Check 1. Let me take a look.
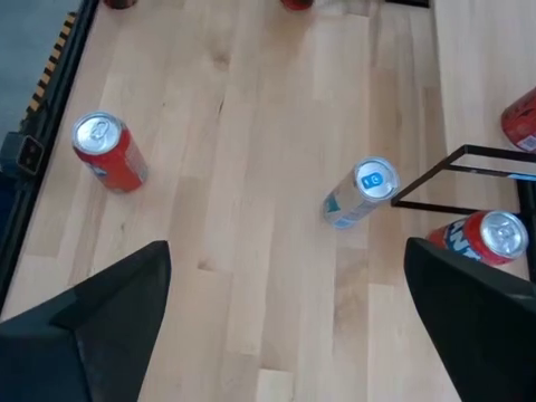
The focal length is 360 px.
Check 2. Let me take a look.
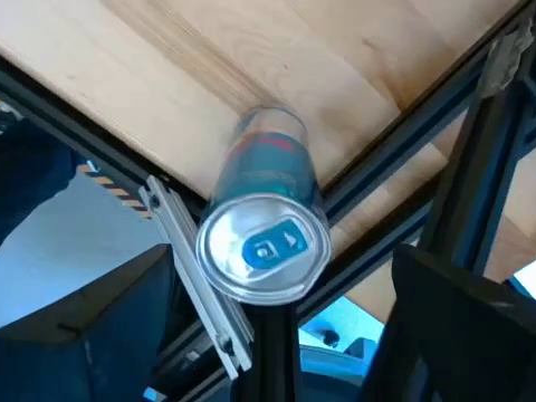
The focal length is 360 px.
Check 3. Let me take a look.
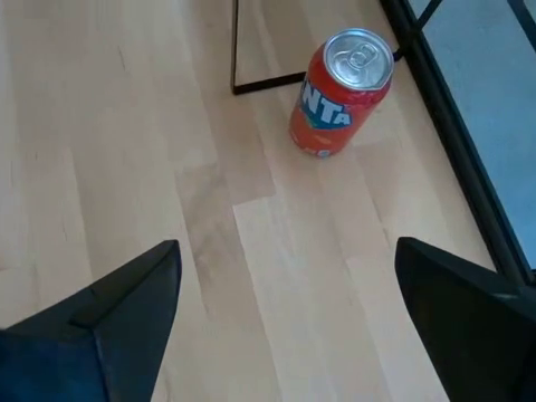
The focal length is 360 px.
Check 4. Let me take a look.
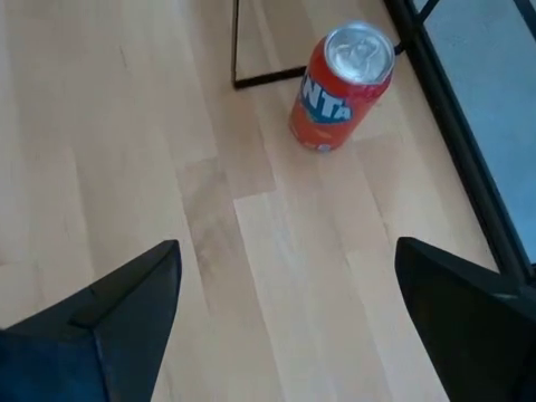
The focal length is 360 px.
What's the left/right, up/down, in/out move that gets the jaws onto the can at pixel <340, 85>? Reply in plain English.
5.4 centimeters to the right, 4.1 centimeters up and 18.8 centimeters forward in the gripper frame.
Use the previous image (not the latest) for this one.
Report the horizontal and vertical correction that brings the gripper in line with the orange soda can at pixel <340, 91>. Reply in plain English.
Move the gripper 5.3 centimeters to the right and 3.7 centimeters up.
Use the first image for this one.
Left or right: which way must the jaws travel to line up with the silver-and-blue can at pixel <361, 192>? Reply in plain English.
My answer: right.
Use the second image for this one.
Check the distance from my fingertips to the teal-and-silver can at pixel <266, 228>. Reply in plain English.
Looks like 2.5 centimeters.
